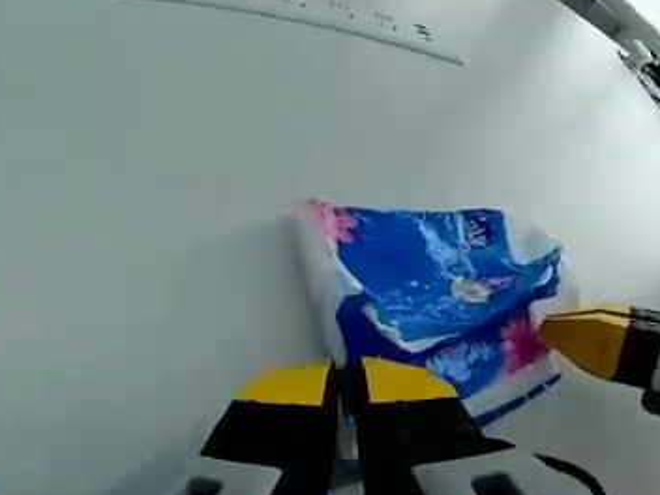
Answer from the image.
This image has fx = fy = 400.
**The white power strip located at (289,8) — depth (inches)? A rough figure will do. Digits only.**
10

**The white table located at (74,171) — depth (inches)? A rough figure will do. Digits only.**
5

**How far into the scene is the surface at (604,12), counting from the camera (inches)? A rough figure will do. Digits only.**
59

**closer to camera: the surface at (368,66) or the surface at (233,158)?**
surface at (233,158)

